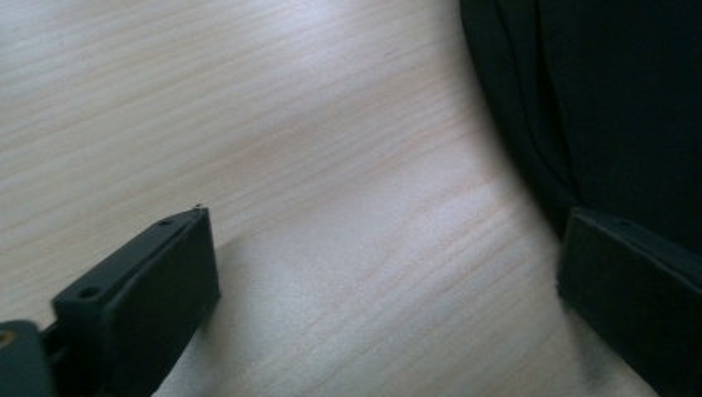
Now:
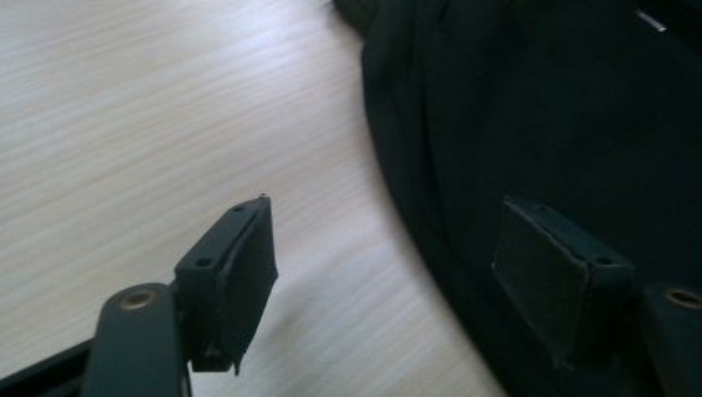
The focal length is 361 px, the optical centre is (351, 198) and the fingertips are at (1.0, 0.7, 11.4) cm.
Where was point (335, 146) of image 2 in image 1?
[420, 69]
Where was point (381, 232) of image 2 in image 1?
[483, 172]
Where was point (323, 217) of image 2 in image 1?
[408, 152]
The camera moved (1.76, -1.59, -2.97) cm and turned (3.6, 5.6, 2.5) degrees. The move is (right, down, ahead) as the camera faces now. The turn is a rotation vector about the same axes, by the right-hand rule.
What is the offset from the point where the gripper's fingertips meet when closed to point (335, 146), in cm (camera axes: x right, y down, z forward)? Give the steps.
Match in image 1: (420, 69)
Lens distortion: small
Corrected for the turn = (420, 69) rotated by (-3.6, -5.6, -2.5) degrees = (378, 94)
Disparity in y = 94 - 146 = -52 px
Pixels from centre = 94 - 198 = -104 px
Depth = (focal length * move down - pixels from centre * move ahead) / disparity = (361 * (-1.59) - (-104) * (-2.97)) / (-52) = (-573.99 - 308.88) / (-52) = -882.87 / (-52) = 17.0 cm
Right of the camera = (x - centre x) * depth / focal length = (335 - 351) * 17.0 / 361 = -0.8 cm
Down from the camera = (y - centre y) * depth / focal length = (146 - 198) * 17.0 / 361 = -2.4 cm
Offset = (right, down, depth) - fingertips = (-0.8, -2.4, 17.0) - (1.0, 0.7, 11.4) = (-1.8, -3.1, 5.6) cm
Between the fingers? no
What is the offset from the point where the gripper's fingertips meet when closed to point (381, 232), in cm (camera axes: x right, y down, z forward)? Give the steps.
Match in image 1: (483, 172)
Lens distortion: small
Corrected for the turn = (483, 172) rotated by (-3.6, -5.6, -2.5) degrees = (443, 190)
Disparity in x = 443 - 381 = 62 px
Pixels from centre = 443 - 351 = 92 px
Depth = (focal length * move right - pixels from centre * move ahead) / disparity = (361 * 1.76 - 92 * (-2.97)) / 62 = (635.36 - (-273.24)) / 62 = 908.6 / 62 = 14.7 cm
Right of the camera = (x - centre x) * depth / focal length = (381 - 351) * 14.7 / 361 = 1.2 cm
Down from the camera = (y - centre y) * depth / focal length = (232 - 198) * 14.7 / 361 = 1.4 cm
Offset = (right, down, depth) - fingertips = (1.2, 1.4, 14.7) - (1.0, 0.7, 11.4) = (0.2, 0.7, 3.3) cm
Between the fingers? no
